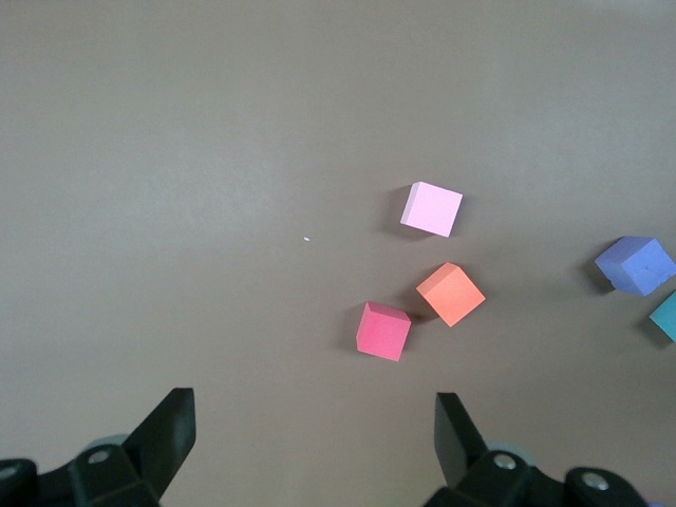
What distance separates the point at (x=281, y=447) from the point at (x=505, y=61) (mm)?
About 676 millimetres.
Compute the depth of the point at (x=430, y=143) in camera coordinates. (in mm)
About 598 millimetres.
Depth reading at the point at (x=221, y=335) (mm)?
About 634 millimetres.
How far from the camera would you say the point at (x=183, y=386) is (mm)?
About 643 millimetres.
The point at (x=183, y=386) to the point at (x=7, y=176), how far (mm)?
About 412 millimetres.
